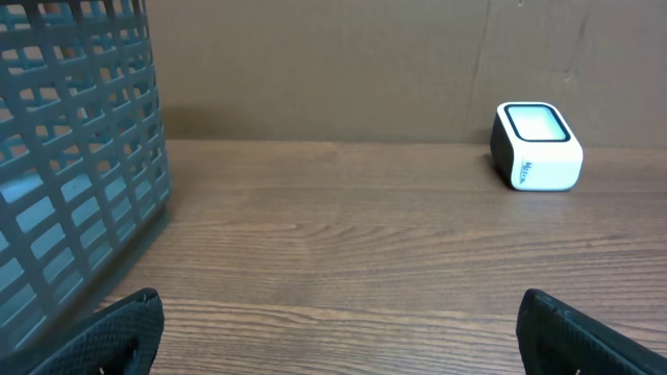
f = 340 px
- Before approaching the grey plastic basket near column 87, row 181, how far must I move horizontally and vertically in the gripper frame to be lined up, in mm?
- left: 199 millimeters, then down: 41 millimeters
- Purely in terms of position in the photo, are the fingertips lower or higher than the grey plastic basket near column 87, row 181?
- lower
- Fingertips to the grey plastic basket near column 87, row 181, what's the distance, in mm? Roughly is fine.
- 266 millimeters
